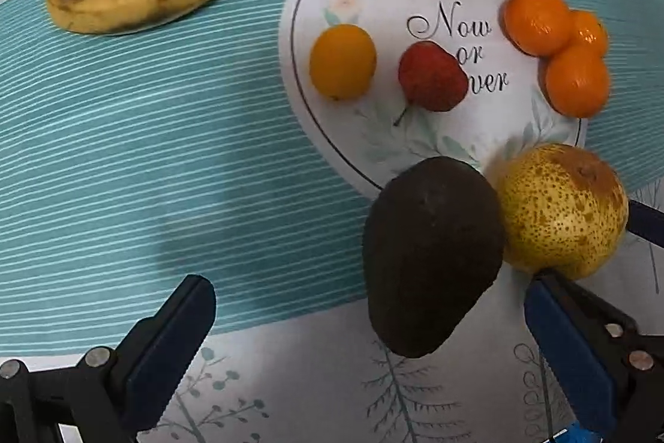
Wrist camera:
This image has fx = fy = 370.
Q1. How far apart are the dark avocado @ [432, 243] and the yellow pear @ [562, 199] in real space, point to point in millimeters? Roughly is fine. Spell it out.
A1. Sixty-two millimetres

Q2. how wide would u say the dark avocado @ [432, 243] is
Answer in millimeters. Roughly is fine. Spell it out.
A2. Seventy millimetres

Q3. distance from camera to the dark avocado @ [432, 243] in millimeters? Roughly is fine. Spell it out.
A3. One hundred twenty-two millimetres

